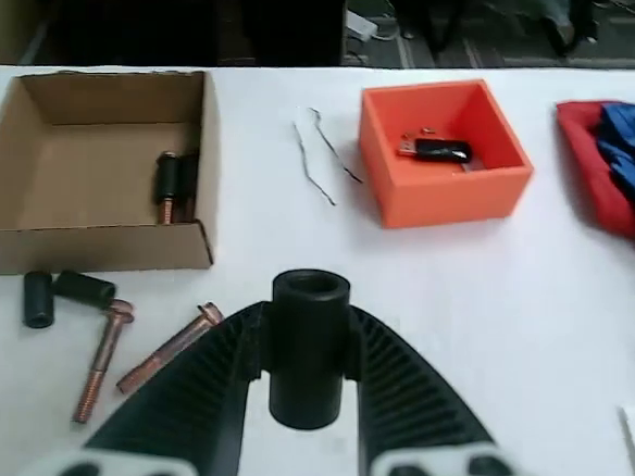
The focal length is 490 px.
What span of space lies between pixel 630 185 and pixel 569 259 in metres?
0.073

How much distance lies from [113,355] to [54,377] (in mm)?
35

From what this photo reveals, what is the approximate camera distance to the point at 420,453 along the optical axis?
0.263ft

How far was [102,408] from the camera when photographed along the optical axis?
0.285m

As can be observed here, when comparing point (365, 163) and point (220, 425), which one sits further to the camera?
point (365, 163)

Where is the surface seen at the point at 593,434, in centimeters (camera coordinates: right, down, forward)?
(16.1, 11.4, 28.2)

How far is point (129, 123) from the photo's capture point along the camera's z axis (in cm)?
42.0

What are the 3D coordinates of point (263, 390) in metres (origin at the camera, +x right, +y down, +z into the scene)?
(-0.032, 0.092, 0.294)

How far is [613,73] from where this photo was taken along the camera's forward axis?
473 millimetres

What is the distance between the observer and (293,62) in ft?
2.955

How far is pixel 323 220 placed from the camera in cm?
36.8

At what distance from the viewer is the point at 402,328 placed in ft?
1.044

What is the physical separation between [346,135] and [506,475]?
0.367m

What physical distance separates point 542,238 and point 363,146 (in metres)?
0.154

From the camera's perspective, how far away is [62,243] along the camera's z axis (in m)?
0.307

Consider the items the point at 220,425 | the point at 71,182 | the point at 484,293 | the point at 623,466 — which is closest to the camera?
the point at 220,425

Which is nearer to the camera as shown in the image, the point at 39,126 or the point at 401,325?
the point at 401,325

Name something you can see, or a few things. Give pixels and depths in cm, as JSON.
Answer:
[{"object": "white table", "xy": [531, 312], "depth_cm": 32.7}, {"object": "cardboard box", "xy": [90, 248], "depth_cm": 31.4}, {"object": "black sleeve", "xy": [311, 355], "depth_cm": 13.0}, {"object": "orange box", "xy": [444, 198], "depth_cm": 34.3}]
